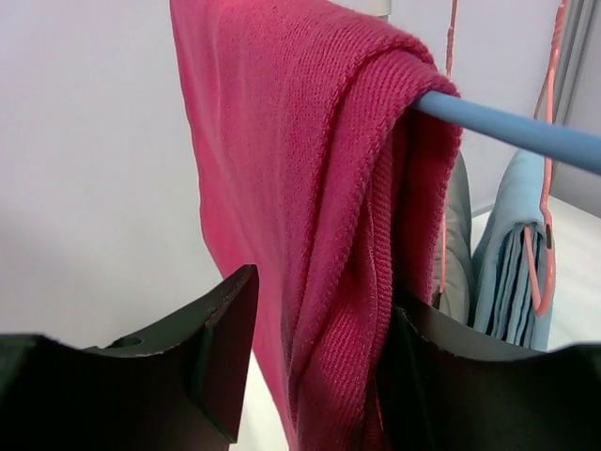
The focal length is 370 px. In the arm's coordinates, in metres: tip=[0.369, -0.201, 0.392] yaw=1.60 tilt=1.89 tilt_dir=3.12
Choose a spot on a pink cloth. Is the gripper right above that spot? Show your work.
Pink cloth: at (299, 86)
Going straight down, the gripper lands at: (307, 273)
Error right in the image ≈ 0.010 m (as if seen from straight overhead; perspective puts the point's pixel left of the landing spot)
Error up in the image ≈ -0.021 m (as if seen from straight overhead; perspective puts the point's pixel above the landing spot)
Image right, in the arm's axes = (cos(yaw), sin(yaw)) = (cos(1.60), sin(1.60)) = (-0.029, 1.000)
Image up, in the arm's axes = (-sin(yaw), cos(yaw)) = (-1.000, -0.029)
Move = error right × image right + error up × image up = 0.010 × (-0.029, 1.000) + (-0.021) × (-1.000, -0.029) = (0.021, 0.011) m
New position = tip + move = (0.369, -0.201) + (0.021, 0.011) = (0.390, -0.190) m
Length of the move = √(0.021² + 0.011²) = 0.024 m
Lined up (within 0.02 m)? 0.024 ≥ 0.02, so no
